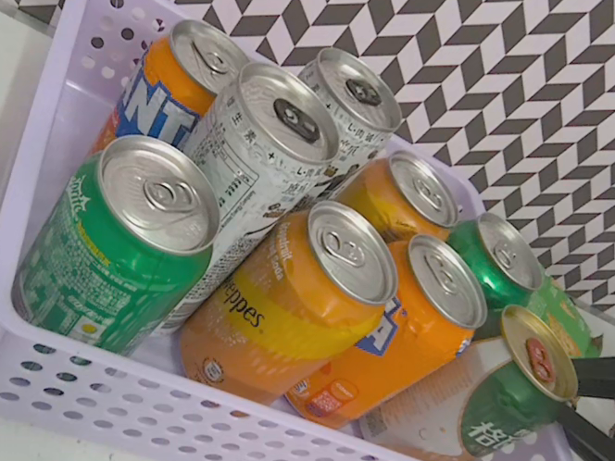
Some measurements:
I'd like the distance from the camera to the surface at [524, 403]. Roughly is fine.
Approximately 14 in.

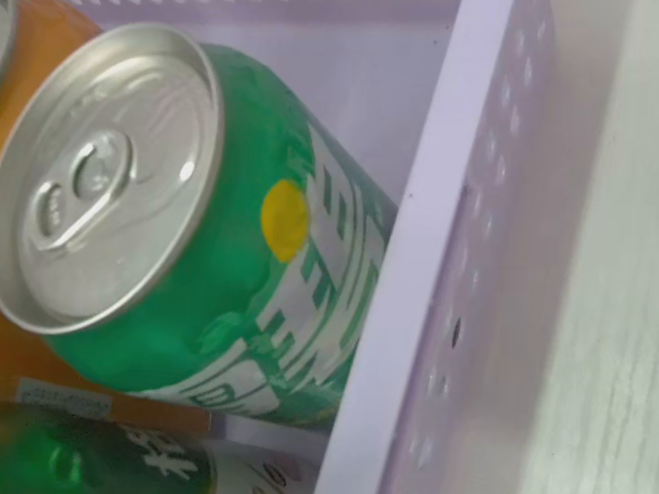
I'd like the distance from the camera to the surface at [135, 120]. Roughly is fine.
Approximately 4 in.

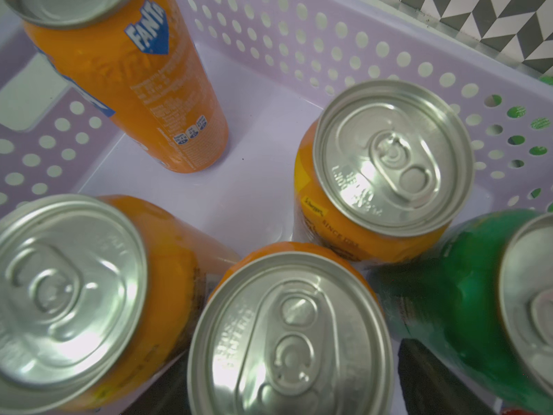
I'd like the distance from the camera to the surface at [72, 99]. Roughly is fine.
Approximately 7 in.

